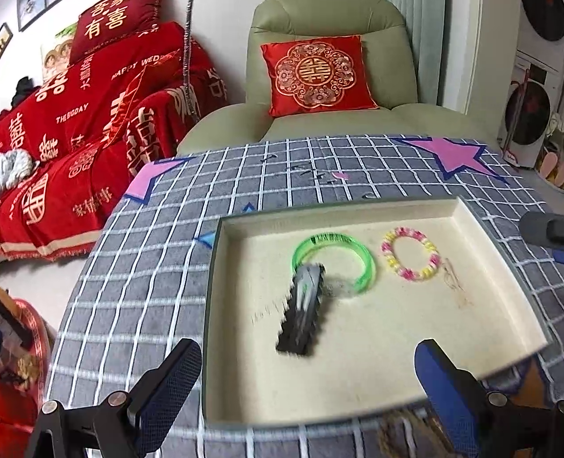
point (243, 54) distance to camera = 1420 mm
depth to the black hair clip located at (302, 314) = 213 mm
distance from camera to the small wooden clip located at (453, 279) = 235 mm
farther item, the cream tray located at (500, 268) vs point (418, 181) = point (418, 181)
point (113, 115) camera depth = 1234 mm
depth of point (100, 201) = 961 mm
farthest of point (476, 272) and point (249, 89) = point (249, 89)
